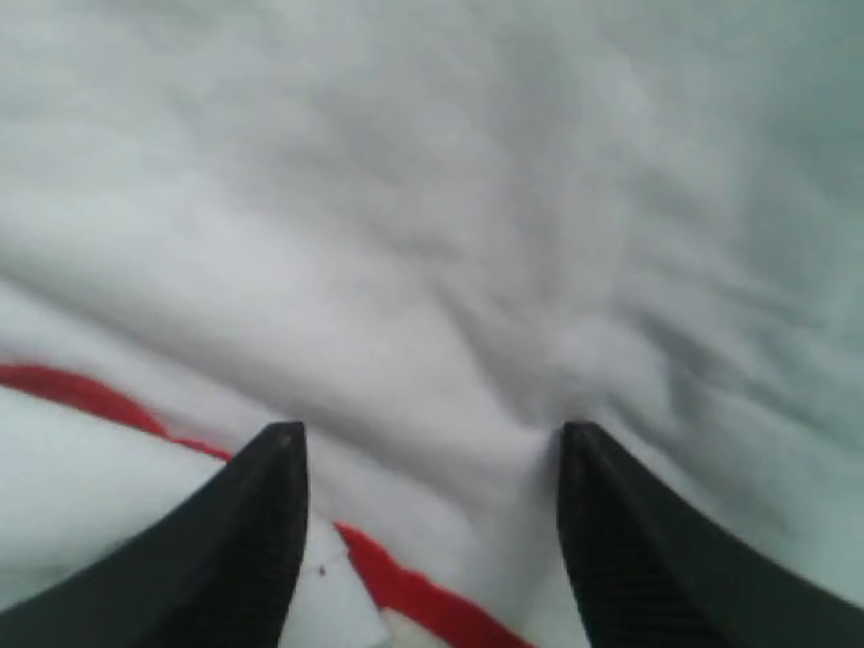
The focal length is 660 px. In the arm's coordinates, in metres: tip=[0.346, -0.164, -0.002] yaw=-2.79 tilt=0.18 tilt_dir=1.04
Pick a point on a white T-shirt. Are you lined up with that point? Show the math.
White T-shirt: at (446, 203)
Spot straight below the gripper: (447, 421)
Offset right in the picture ≈ -0.001 m
Offset up in the picture ≈ 0.044 m
Picture right, in the arm's axes = (cos(yaw), sin(yaw)) = (cos(-2.79), sin(-2.79)) = (-0.939, -0.344)
Picture up, in the arm's axes = (-sin(yaw), cos(yaw)) = (0.344, -0.939)
Move = offset right × picture right + offset up × picture up = -0.001 × (-0.939, -0.344) + 0.044 × (0.344, -0.939) = (0.016, -0.041) m
Target = tip + move = (0.346, -0.164) + (0.016, -0.041) = (0.362, -0.205) m
Distance to move = √(0.016² + (-0.041)²) = 0.044 m
Lined up (within 0.02 m)? 0.044 ≥ 0.02, so no
